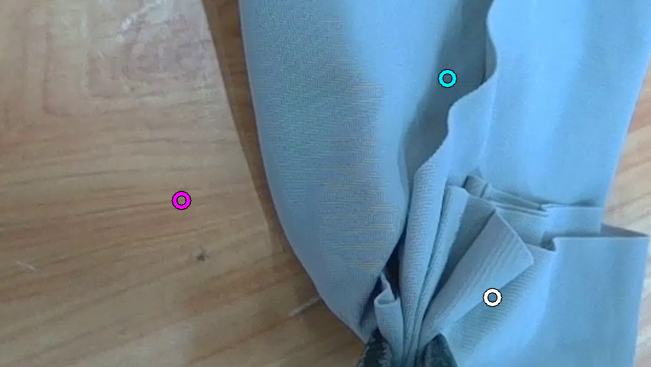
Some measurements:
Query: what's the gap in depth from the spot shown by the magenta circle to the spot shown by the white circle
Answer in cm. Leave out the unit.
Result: 2.4
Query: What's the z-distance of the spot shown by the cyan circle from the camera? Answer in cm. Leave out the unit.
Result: 14.6
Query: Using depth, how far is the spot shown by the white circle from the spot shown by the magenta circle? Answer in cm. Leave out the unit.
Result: 6.5
